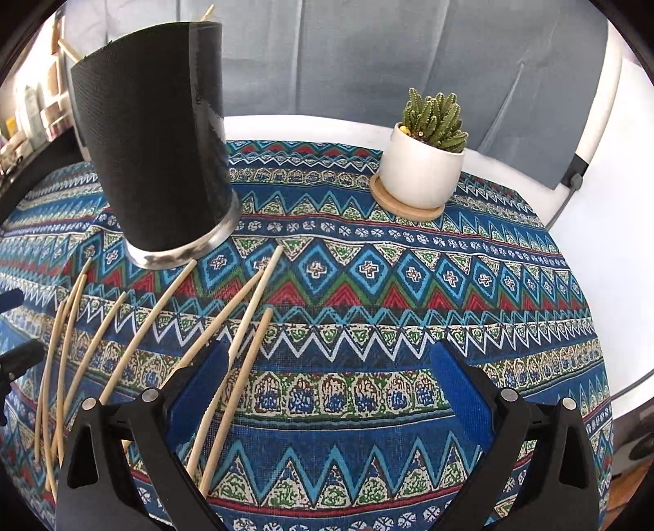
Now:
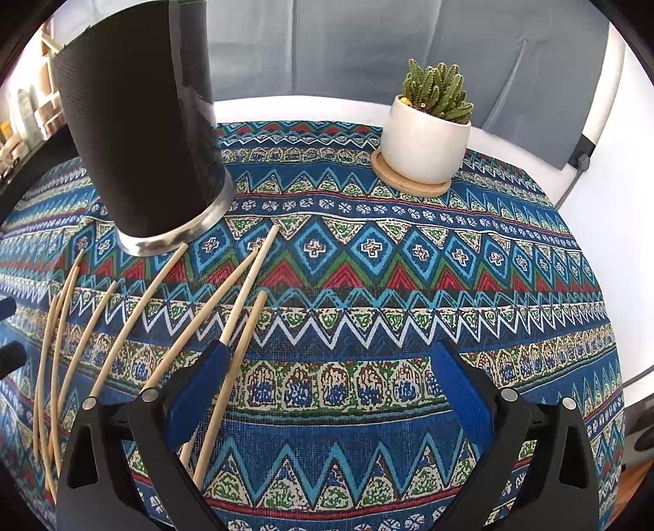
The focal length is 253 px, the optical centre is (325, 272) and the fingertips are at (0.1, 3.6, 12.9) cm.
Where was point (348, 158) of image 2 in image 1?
[348, 182]
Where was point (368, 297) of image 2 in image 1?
[365, 315]
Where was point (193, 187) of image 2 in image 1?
[203, 204]
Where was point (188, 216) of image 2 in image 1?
[198, 235]
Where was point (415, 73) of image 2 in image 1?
[415, 102]
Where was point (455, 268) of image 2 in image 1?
[445, 289]
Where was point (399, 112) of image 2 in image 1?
[397, 140]
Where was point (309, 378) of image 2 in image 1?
[311, 388]
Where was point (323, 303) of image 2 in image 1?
[324, 319]
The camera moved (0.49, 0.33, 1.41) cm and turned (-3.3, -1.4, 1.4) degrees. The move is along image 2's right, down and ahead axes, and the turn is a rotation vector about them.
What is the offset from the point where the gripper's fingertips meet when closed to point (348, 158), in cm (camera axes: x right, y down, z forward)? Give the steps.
Match in image 1: (348, 182)
Lens distortion: small
Without the rotation = (348, 182) rotated by (3.3, 1.4, -1.4) degrees = (352, 164)
Shift in y = 164 − 158 = 6 px, too small to triangulate
Depth ≈ 23.1 cm
Right of the camera ≈ 2.2 cm
Down from the camera ≈ -11.3 cm
From the fingertips = (right, down, depth) − fingertips = (2.2, -11.3, 23.1) − (0.1, 3.6, 12.9) = (2.1, -14.9, 10.2) cm
Between the fingers? no
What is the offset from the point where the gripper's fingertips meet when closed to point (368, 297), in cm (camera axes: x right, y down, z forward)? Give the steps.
Match in image 1: (365, 315)
Lens distortion: small
Without the rotation = (365, 315) rotated by (3.3, 1.4, -1.4) degrees = (372, 299)
Shift in x = 372 − 368 = 4 px, too small to triangulate
Depth ≈ 14.4 cm
Right of the camera = (x − centre x) × depth / focal length = (368 − 325) × 14.4 / 253 = 2.4 cm
Down from the camera = (y − centre y) × depth / focal length = (297 − 272) × 14.4 / 253 = 1.4 cm
From the fingertips = (right, down, depth) − fingertips = (2.4, 1.4, 14.4) − (0.1, 3.6, 12.9) = (2.3, -2.2, 1.5) cm
Between the fingers? no
